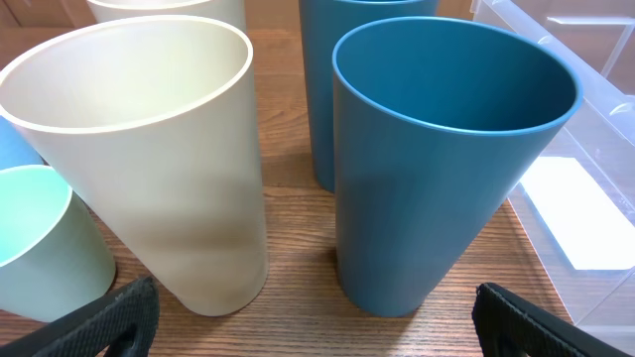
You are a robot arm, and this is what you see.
Q: Which of the beige cup at <159, 149> or the dark blue cup at <436, 149> could be slid left, as the camera sees it, without getting any closer to the other?
[A] the dark blue cup
[B] the beige cup
A: [B] the beige cup
Q: Seen from the camera, in which direction would pushing the dark blue cup at <436, 149> sideways first bring it nearer to the beige cup at <159, 149>: left or right?
[A] left
[B] right
A: [A] left
